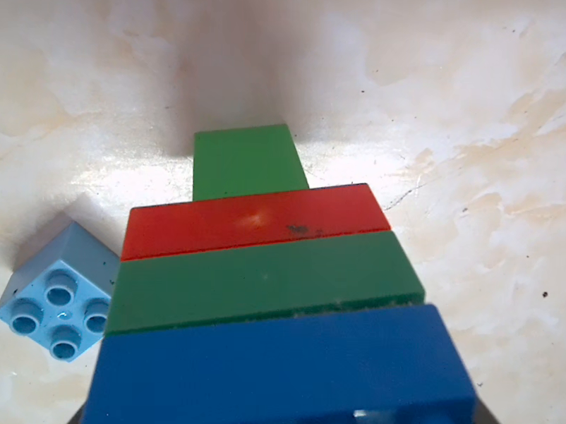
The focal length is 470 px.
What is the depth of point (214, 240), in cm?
10.9
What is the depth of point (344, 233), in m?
0.111
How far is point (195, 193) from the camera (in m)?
0.127
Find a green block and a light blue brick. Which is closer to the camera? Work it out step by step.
Green block: pixel (349, 271), depth ≈ 10.0 cm
Light blue brick: pixel (58, 295), depth ≈ 15.5 cm
Depths: 10.0 < 15.5
Answer: green block
